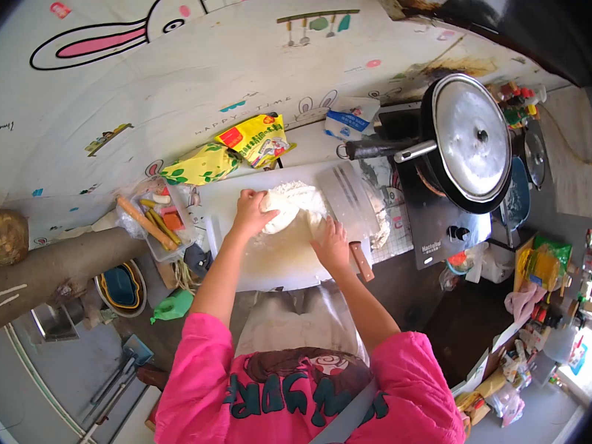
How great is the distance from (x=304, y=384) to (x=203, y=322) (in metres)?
0.171

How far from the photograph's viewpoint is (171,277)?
1097 millimetres

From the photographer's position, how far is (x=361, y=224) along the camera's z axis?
1.944ft

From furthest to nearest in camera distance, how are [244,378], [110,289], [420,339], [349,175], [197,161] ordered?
[110,289] → [349,175] → [197,161] → [420,339] → [244,378]

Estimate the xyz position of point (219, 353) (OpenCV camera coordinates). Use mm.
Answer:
(-107, 185, 271)

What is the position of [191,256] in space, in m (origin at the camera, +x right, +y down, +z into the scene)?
(-0.296, 0.095, 0.593)

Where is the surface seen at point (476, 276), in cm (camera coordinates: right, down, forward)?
(101.0, 28.1, 94.6)

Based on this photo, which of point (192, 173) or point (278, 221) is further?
point (278, 221)

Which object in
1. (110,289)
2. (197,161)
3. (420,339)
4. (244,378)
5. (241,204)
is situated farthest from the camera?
(110,289)

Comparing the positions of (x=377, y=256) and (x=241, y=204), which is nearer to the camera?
(x=241, y=204)

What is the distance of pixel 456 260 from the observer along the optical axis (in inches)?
33.86

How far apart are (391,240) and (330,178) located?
0.257 meters

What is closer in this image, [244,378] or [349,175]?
[244,378]

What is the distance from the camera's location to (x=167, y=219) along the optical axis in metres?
0.574

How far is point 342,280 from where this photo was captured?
1.540ft

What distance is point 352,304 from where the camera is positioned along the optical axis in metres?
0.433

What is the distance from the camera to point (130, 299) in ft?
2.719

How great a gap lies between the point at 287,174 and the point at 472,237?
1.933 ft

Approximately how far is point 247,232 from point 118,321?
1.735 metres

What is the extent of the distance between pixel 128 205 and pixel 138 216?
0.149ft

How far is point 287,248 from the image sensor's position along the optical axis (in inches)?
23.85

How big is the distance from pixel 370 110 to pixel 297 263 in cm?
44.1

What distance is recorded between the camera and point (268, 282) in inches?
24.67
